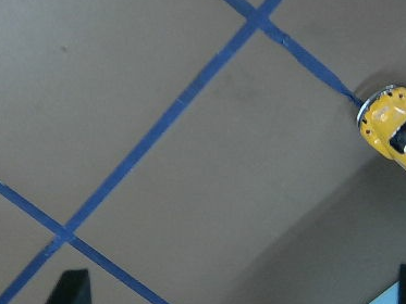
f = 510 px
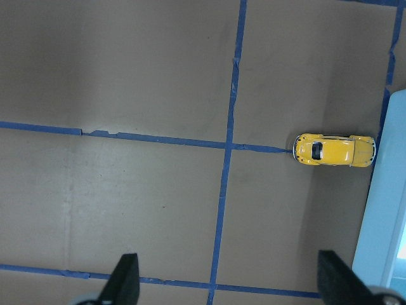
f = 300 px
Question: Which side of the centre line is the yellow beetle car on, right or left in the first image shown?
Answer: Right

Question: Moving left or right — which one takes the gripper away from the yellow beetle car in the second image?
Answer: Left

